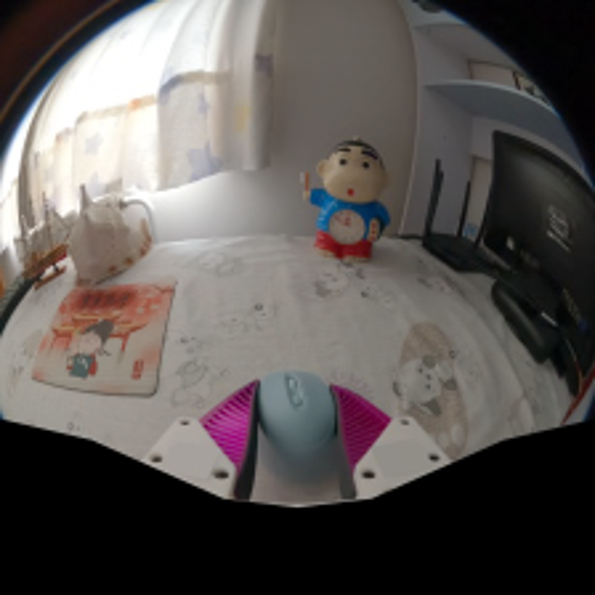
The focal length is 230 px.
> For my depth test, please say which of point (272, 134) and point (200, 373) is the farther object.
Point (272, 134)
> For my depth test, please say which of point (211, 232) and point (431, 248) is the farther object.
Point (211, 232)
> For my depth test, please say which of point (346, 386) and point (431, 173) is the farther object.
Point (431, 173)
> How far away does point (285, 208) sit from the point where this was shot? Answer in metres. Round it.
0.66 metres
